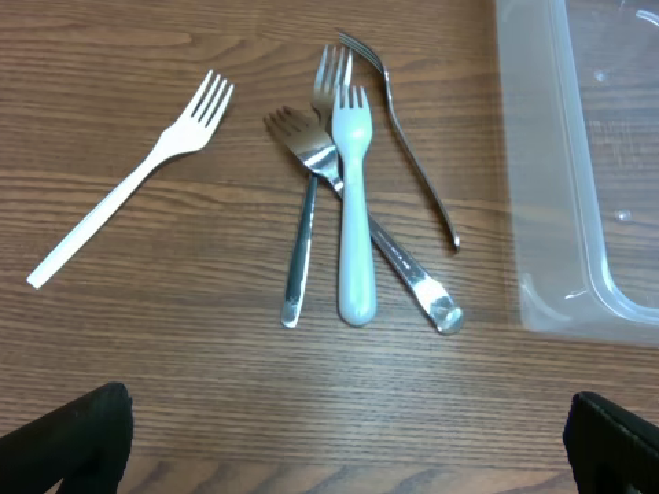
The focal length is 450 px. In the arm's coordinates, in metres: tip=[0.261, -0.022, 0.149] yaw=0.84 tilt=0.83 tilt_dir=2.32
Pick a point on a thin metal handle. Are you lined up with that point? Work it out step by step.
Thin metal handle: pixel (297, 280)
Where the gripper would land if lowered vertically: (319, 413)
Error right in the picture ≈ -0.016 m
Error up in the picture ≈ 0.076 m
Picture right, in the arm's axes = (cos(yaw), sin(yaw)) = (cos(0.84), sin(0.84)) = (0.667, 0.745)
Picture up, in the arm's axes = (-sin(yaw), cos(yaw)) = (-0.745, 0.667)
Move = error right * picture right + error up * picture up = -0.016 * (0.667, 0.745) + 0.076 * (-0.745, 0.667) = (-0.067, 0.039) m
Target = tip + move = (0.261, -0.022) + (-0.067, 0.039) = (0.194, 0.017) m
Length of the move = sqrt((-0.067)^2 + 0.039^2) = 0.078 m
Lined up (within 0.02 m)? 0.078 >= 0.02, so no
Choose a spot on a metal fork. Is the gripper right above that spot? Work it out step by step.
Metal fork: pixel (348, 40)
Where the gripper would land if lowered vertically: (319, 413)
Error right in the picture ≈ 0.012 m
Error up in the picture ≈ 0.263 m
Picture right, in the arm's axes = (cos(yaw), sin(yaw)) = (cos(0.84), sin(0.84)) = (0.667, 0.745)
Picture up, in the arm's axes = (-sin(yaw), cos(yaw)) = (-0.745, 0.667)
Move = error right * picture right + error up * picture up = 0.012 * (0.667, 0.745) + 0.263 * (-0.745, 0.667) = (-0.188, 0.184) m
Target = tip + move = (0.261, -0.022) + (-0.188, 0.184) = (0.073, 0.162) m
Length of the move = sqrt((-0.188)^2 + 0.184^2) = 0.263 m
Lined up (within 0.02 m)? 0.263 >= 0.02, so no
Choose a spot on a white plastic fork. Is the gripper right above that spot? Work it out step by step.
White plastic fork: pixel (352, 114)
Where the gripper would land if lowered vertically: (319, 413)
Error right in the picture ≈ 0.014 m
Error up in the picture ≈ 0.181 m
Picture right, in the arm's axes = (cos(yaw), sin(yaw)) = (cos(0.84), sin(0.84)) = (0.667, 0.745)
Picture up, in the arm's axes = (-sin(yaw), cos(yaw)) = (-0.745, 0.667)
Move = error right * picture right + error up * picture up = 0.014 * (0.667, 0.745) + 0.181 * (-0.745, 0.667) = (-0.126, 0.131) m
Target = tip + move = (0.261, -0.022) + (-0.126, 0.131) = (0.135, 0.109) m
Length of the move = sqrt((-0.126)^2 + 0.131^2) = 0.182 m
Lined up (within 0.02 m)? 0.182 >= 0.02, so no
